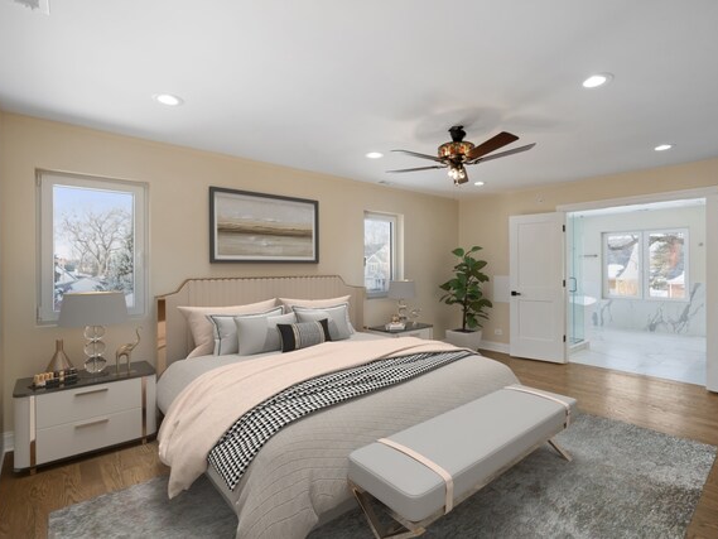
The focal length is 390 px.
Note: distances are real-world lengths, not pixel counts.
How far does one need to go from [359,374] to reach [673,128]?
318cm

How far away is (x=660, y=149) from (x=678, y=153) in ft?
1.01

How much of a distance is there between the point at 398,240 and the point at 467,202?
1.56 meters

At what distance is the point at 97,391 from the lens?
9.12 feet

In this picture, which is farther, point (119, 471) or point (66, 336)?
point (66, 336)

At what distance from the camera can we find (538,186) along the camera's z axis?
17.4 feet

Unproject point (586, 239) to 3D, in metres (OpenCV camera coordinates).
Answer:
(4.95, -0.66, 8.20)

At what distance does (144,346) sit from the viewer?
344 centimetres

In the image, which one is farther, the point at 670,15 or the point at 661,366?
the point at 661,366

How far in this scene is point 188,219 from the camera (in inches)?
146

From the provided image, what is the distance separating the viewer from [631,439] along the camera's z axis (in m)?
2.89

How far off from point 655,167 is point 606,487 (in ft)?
12.0

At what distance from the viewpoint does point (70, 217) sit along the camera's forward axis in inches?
126

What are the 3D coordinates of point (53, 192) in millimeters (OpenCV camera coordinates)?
(-2385, -603, 3113)

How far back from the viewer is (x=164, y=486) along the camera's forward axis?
2.41 meters

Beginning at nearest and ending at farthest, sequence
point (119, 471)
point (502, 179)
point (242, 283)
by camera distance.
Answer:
point (119, 471) → point (242, 283) → point (502, 179)

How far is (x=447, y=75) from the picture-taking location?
2.25 meters

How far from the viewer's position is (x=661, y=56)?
200cm

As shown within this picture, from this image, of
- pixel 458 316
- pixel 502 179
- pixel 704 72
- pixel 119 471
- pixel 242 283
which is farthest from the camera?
pixel 458 316

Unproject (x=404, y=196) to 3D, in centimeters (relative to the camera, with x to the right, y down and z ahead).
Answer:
(67, -107, 558)

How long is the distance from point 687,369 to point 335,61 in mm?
5683

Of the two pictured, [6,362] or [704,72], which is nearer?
[704,72]

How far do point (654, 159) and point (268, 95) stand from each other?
3.94 meters
